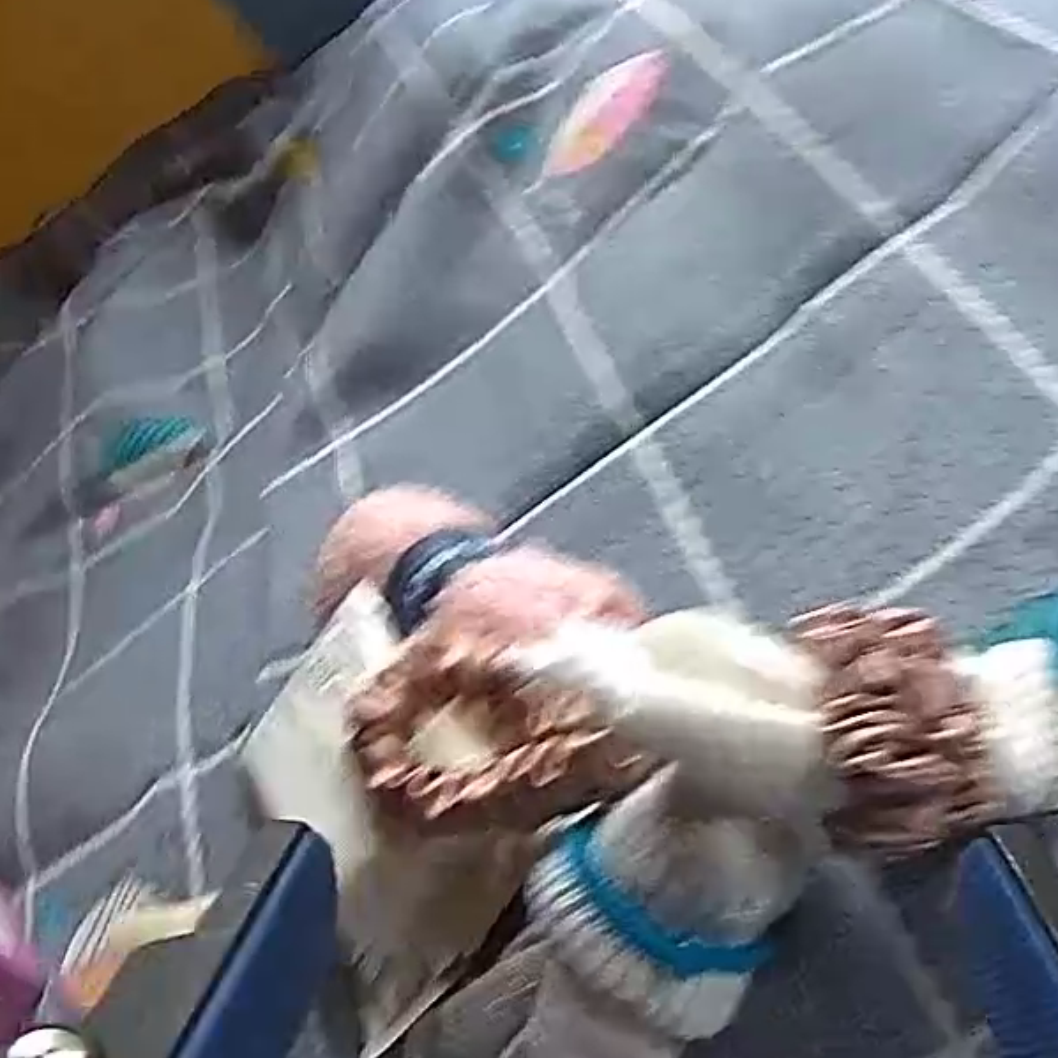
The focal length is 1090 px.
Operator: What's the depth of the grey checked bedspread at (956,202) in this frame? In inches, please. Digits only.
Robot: 12.5
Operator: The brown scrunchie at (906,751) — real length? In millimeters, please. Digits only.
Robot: 45
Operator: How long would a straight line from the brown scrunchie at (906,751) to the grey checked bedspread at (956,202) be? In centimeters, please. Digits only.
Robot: 20.5
